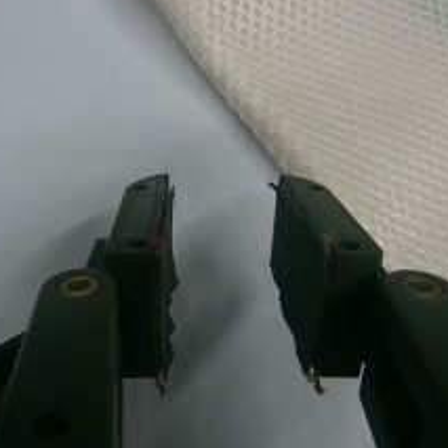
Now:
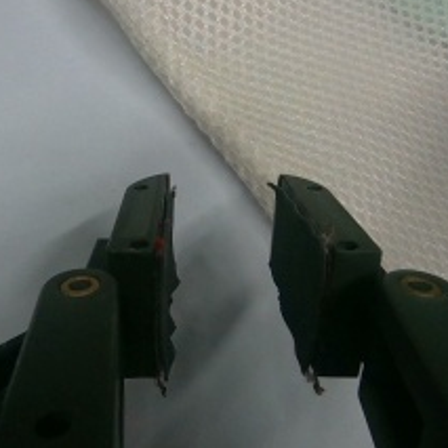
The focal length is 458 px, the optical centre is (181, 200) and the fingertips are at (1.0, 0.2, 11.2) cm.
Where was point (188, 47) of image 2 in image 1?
[233, 41]
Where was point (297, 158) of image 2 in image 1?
[338, 152]
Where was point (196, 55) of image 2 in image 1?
[241, 49]
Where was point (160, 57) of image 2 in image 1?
[206, 50]
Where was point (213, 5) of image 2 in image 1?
[259, 1]
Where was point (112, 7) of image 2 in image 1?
[160, 0]
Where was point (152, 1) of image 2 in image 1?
out of view
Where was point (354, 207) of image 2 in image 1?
[393, 201]
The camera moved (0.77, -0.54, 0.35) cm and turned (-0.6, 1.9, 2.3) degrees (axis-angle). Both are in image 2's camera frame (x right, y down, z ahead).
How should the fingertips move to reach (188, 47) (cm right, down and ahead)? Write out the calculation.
In image 1: (233, 41)
Lens distortion: small
Corrected for the turn = (233, 41) rotated by (0.6, -1.9, -2.3) degrees = (211, 34)
Parallax in x = 211 − 188 = 23 px
Pixels from centre = 211 − 181 = 30 px
Depth = (focal length × move right − pixels from centre × move ahead) / parallax = (458 × 0.77 − 30 × 0.35) / 23 = (352.66 − 10.5) / 23 = 342.16 / 23 = 14.9 cm
Right of the camera = (x − centre x) × depth / focal length = (188 − 181) × 14.9 / 458 = 0.2 cm
Down from the camera = (y − centre y) × depth / focal length = (47 − 200) × 14.9 / 458 = -5.0 cm
From the fingertips = (right, down, depth) − fingertips = (0.2, -5.0, 14.9) − (1.0, 0.2, 11.2) = (-0.8, -5.2, 3.7) cm
Between the fingers? no
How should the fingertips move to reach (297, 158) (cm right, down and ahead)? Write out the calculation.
In image 1: (338, 152)
Lens distortion: small
Corrected for the turn = (338, 152) rotated by (0.6, -1.9, -2.3) degrees = (319, 142)
Parallax in x = 319 − 297 = 22 px
Pixels from centre = 319 − 181 = 138 px
Depth = (focal length × move right − pixels from centre × move ahead) / parallax = (458 × 0.77 − 138 × 0.35) / 22 = (352.66 − 48.3) / 22 = 304.36 / 22 = 13.8 cm
Right of the camera = (x − centre x) × depth / focal length = (297 − 181) × 13.8 / 458 = 3.5 cm
Down from the camera = (y − centre y) × depth / focal length = (158 − 200) × 13.8 / 458 = -1.3 cm
From the fingertips = (right, down, depth) − fingertips = (3.5, -1.3, 13.8) − (1.0, 0.2, 11.2) = (2.5, -1.5, 2.6) cm
Between the fingers? no
